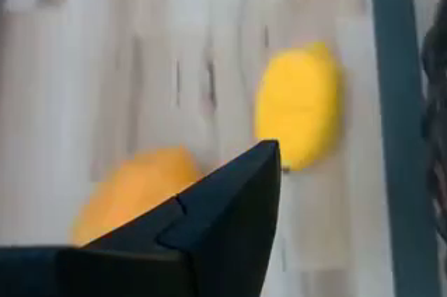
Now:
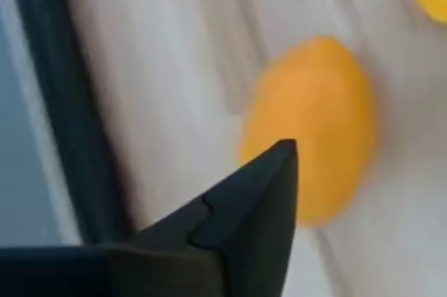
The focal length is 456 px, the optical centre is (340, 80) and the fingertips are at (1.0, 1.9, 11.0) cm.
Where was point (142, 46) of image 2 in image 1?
[35, 104]
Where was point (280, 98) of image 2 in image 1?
[124, 188]
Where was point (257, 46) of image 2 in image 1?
[131, 137]
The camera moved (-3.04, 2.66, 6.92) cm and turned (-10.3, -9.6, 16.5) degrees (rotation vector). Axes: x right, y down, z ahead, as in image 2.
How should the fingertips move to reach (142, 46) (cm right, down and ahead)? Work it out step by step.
Same point in image 1: (35, 104)
Lens distortion: small
Corrected for the turn = (35, 104) rotated by (10.3, 9.6, -16.5) degrees = (142, 92)
Disparity in y = 92 - 46 = 46 px
Pixels from centre = 92 - 80 = 12 px
Depth = (focal length * move down - pixels from centre * move ahead) / disparity = (456 * 2.66 - 12 * 6.92) / 46 = (1212.96 - 83.04) / 46 = 1129.92 / 46 = 24.6 cm
Right of the camera = (x - centre x) * depth / focal length = (142 - 340) * 24.6 / 456 = -10.7 cm
Down from the camera = (y - centre y) * depth / focal length = (46 - 80) * 24.6 / 456 = -1.8 cm
Offset = (right, down, depth) - fingertips = (-10.7, -1.8, 24.6) - (1.0, 1.9, 11.0) = (-11.7, -3.7, 13.6) cm
Is that point where the fingertips would close? no
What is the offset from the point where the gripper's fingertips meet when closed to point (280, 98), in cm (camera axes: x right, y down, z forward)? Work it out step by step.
Same point in image 1: (124, 188)
Lens distortion: small
Corrected for the turn = (124, 188) rotated by (10.3, 9.6, -16.5) degrees = (240, 142)
Disparity in y = 142 - 98 = 44 px
Pixels from centre = 142 - 80 = 62 px
Depth = (focal length * move down - pixels from centre * move ahead) / disparity = (456 * 2.66 - 62 * 6.92) / 44 = (1212.96 - 429.04) / 44 = 783.92 / 44 = 17.8 cm
Right of the camera = (x - centre x) * depth / focal length = (280 - 340) * 17.8 / 456 = -2.3 cm
Down from the camera = (y - centre y) * depth / focal length = (98 - 80) * 17.8 / 456 = 0.7 cm
Offset = (right, down, depth) - fingertips = (-2.3, 0.7, 17.8) - (1.0, 1.9, 11.0) = (-3.3, -1.2, 6.8) cm
Is that point where the fingertips would close? no
